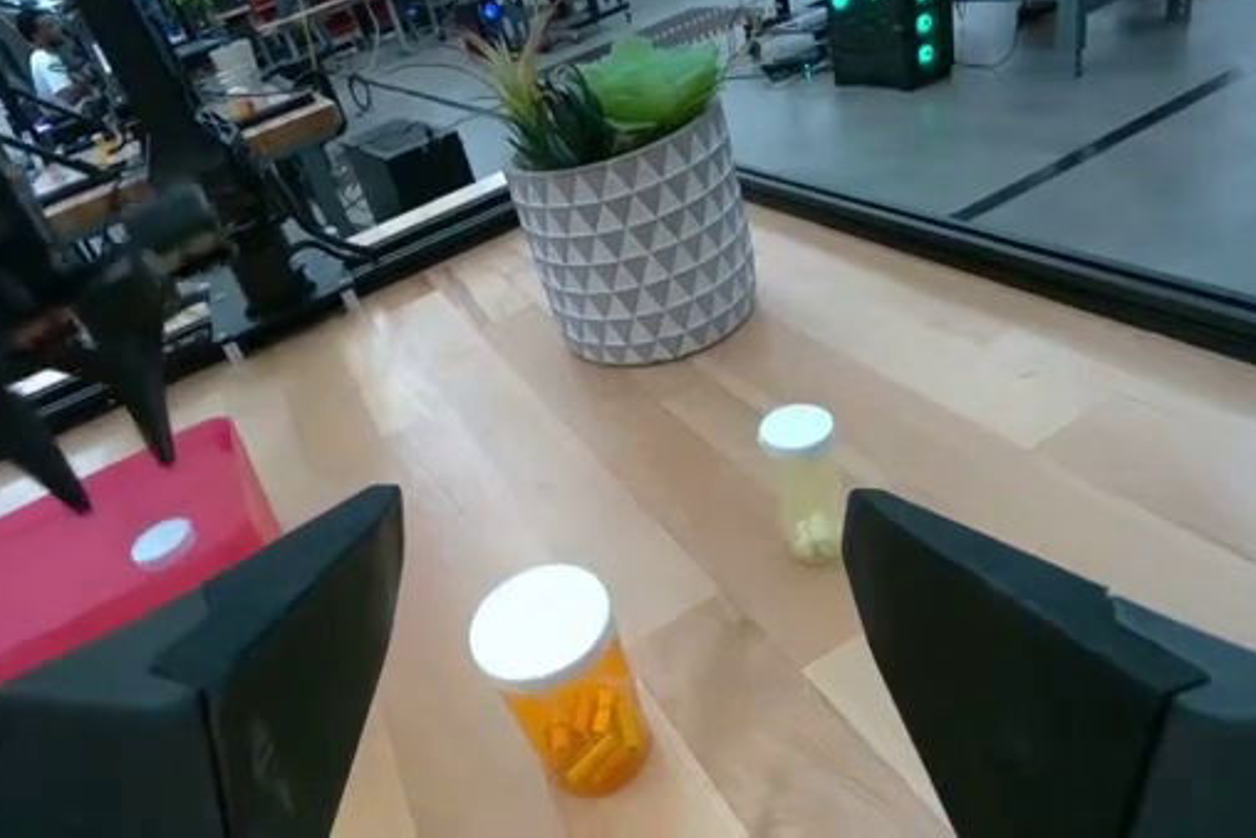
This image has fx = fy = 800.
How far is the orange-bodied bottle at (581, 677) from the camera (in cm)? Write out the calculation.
Actual size ≈ 3.9 cm
Endpoints: (503, 701), (626, 664)
Size in the image = √((626 − 503)² + (701 − 664)²) = 128 px
Distance from the camera = focal length × actual size ÷ size in the image = 800 × 3.9 ÷ 128 = 24.4 cm
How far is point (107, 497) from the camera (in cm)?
40.6
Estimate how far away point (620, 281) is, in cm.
45.7
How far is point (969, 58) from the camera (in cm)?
385.6
